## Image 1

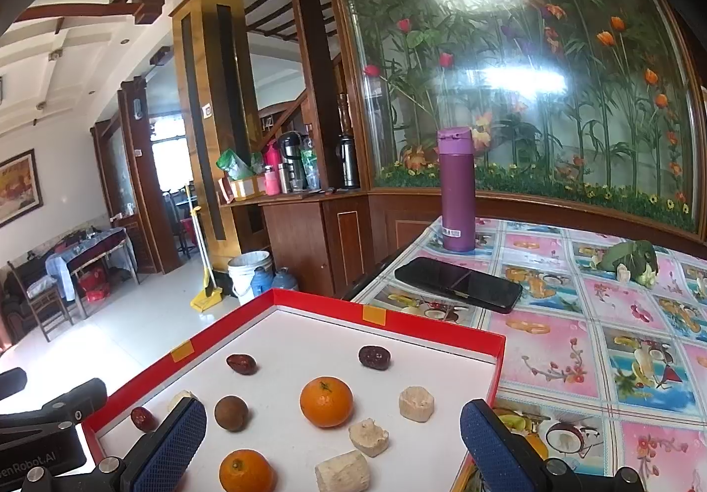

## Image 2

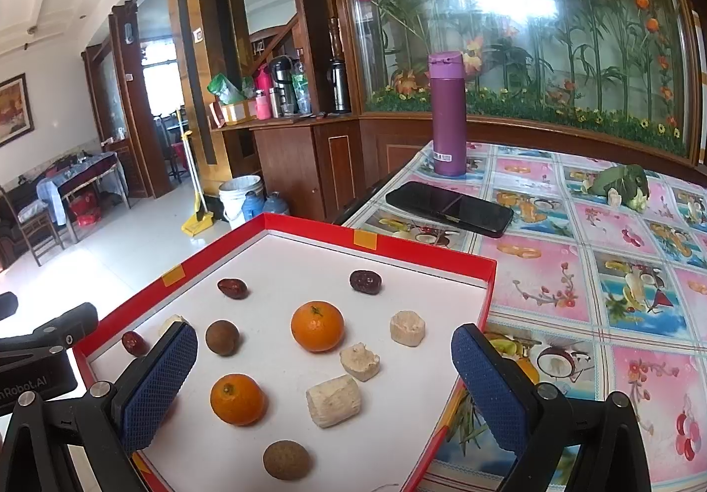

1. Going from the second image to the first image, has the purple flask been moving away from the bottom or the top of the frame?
The top
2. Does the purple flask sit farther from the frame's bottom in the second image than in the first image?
Yes
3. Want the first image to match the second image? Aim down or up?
Down
